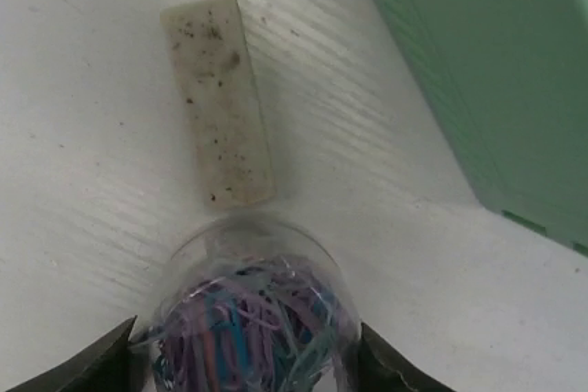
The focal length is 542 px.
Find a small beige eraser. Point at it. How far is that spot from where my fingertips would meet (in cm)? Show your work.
Where the fingertips would meet: pixel (247, 333), depth ≈ 14.9 cm
Small beige eraser: pixel (218, 101), depth ≈ 14.4 cm
Forward = object depth − fingertip depth = 14.4 − 14.9 = -0.5 cm
Right of the fingertips ≈ -0.8 cm
Down from the fingertips ≈ -6.3 cm
Straight-line distance = √(forward² + right² + down²) = √((-0.5)² + (-0.8)² + (-6.3)²) = 6.4 cm
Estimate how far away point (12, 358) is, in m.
0.178
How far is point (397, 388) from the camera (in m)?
0.096
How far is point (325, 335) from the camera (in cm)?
12.4
